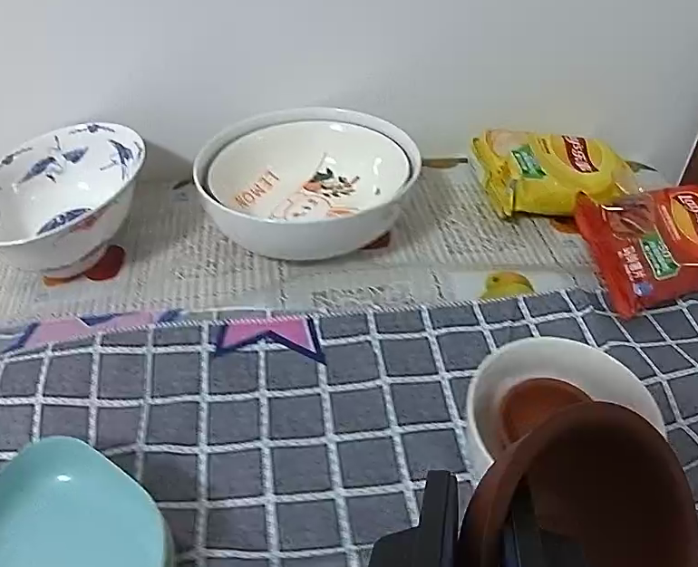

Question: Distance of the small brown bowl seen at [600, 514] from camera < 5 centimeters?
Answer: no

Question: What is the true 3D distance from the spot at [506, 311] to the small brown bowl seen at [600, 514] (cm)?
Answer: 31.2 centimeters

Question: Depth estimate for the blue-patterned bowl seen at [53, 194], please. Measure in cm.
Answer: 50.7 centimeters

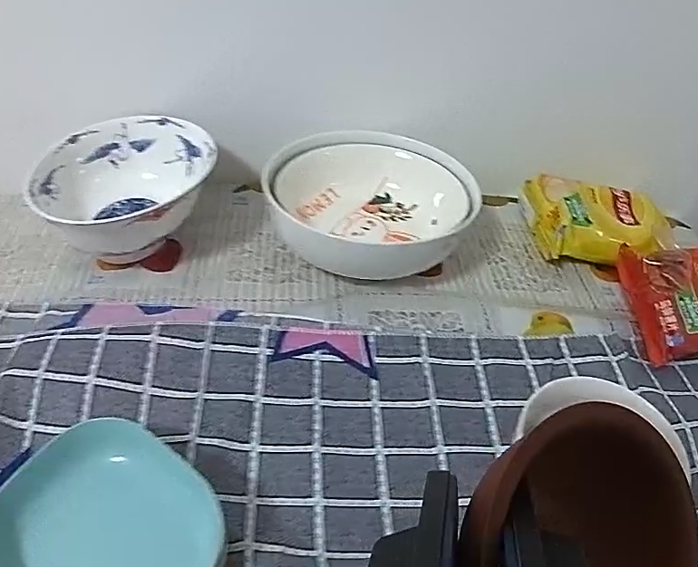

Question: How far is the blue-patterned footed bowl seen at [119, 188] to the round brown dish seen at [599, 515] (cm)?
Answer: 53.5 centimeters

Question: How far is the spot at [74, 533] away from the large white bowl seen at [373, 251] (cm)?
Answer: 29.5 centimeters

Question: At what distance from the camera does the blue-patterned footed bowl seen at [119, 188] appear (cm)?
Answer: 53.5 centimeters

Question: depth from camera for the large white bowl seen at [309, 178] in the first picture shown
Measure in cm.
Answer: 54.7 centimeters

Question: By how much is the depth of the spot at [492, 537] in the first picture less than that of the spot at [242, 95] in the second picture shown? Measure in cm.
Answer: 45.0 centimeters

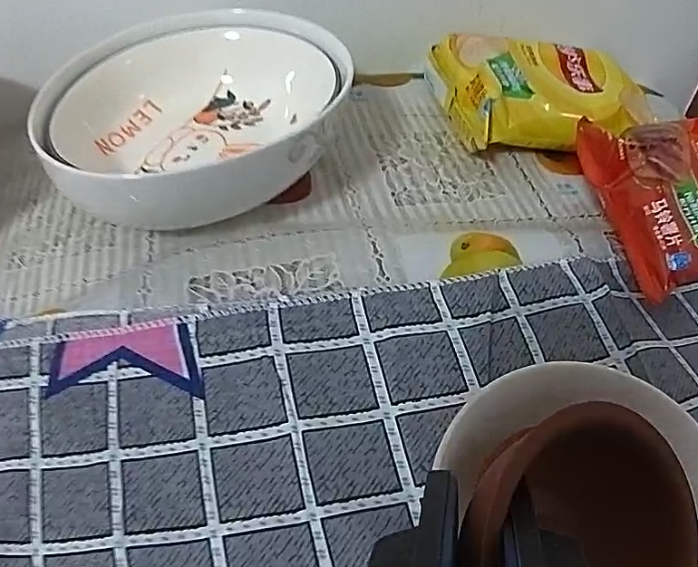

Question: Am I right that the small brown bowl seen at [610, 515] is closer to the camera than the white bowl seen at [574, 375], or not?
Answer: yes

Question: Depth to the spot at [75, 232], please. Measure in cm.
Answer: 31.6 centimeters

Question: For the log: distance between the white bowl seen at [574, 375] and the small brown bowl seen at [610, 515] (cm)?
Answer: 8.5 centimeters

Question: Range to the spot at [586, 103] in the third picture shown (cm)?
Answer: 36.9 centimeters

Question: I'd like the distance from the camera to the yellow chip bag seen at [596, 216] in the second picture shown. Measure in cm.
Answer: 53.3 centimeters

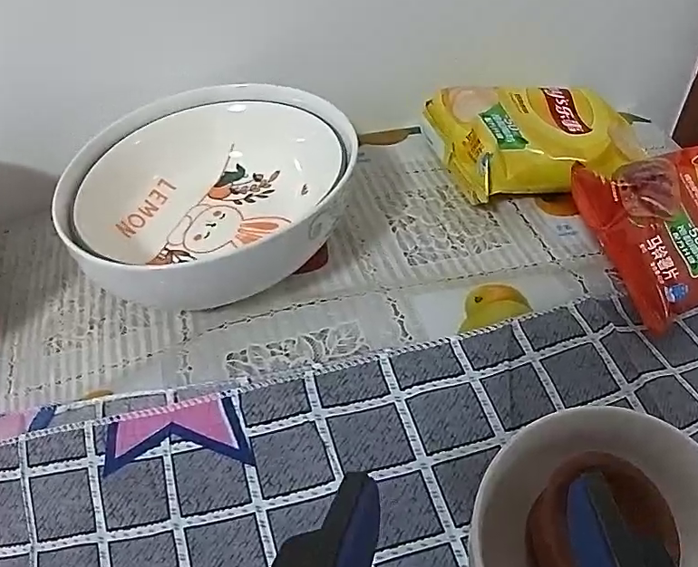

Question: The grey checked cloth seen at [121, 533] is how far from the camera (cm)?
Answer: 24.1 centimeters

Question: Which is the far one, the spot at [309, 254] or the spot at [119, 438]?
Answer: the spot at [309, 254]

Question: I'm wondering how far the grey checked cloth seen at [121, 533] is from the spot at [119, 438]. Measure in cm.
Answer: 4.9 centimeters

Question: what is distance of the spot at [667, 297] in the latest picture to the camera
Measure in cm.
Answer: 29.7 centimeters

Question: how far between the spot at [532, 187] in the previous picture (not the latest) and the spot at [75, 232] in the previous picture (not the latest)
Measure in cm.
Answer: 29.8 centimeters

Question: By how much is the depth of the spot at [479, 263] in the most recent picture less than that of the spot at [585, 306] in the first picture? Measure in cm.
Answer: 6.4 centimeters

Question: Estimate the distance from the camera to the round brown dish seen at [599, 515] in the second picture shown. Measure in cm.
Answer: 12.1 centimeters

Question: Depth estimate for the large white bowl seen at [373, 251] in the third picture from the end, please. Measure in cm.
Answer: 43.3 centimeters

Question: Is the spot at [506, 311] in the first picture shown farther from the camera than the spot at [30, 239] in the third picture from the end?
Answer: no

